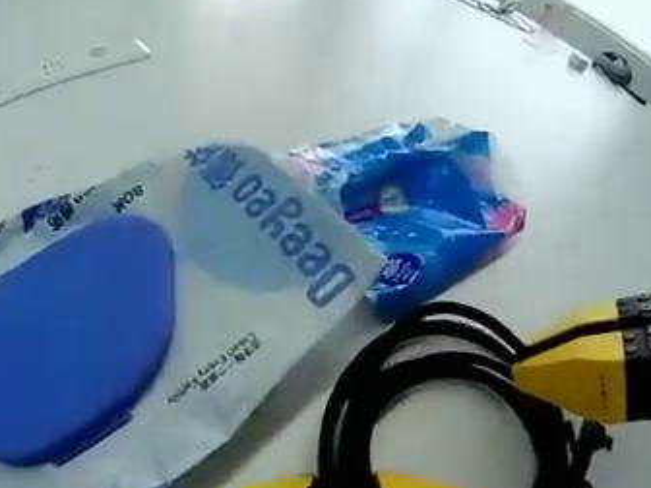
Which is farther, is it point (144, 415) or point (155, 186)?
point (155, 186)

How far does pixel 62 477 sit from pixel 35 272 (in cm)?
7.4

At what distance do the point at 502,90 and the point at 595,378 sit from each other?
1.386 ft

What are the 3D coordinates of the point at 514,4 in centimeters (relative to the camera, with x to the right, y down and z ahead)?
(62.1, -84.3, 111.3)

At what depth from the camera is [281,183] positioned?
0.15 m

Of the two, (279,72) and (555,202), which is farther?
(279,72)

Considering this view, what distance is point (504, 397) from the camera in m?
0.15

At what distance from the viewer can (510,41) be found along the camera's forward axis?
0.72 meters

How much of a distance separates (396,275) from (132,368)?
0.359 ft

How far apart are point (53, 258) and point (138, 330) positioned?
5.0 cm

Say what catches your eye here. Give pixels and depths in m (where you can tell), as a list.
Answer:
- coiled black cable (458, 438)
- blue tissue pack (421, 204): 0.211 m
- blue lid (72, 349): 0.107 m

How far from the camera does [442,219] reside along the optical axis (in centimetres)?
20.3

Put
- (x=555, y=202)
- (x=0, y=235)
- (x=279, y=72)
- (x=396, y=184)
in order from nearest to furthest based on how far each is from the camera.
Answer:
(x=0, y=235) → (x=396, y=184) → (x=555, y=202) → (x=279, y=72)

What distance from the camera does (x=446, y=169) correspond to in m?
0.22

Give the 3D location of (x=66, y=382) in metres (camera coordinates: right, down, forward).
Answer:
(-0.079, 0.039, 0.100)

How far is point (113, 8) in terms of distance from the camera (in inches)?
14.67

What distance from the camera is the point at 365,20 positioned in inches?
19.21

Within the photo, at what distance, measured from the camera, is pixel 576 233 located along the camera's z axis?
262 millimetres
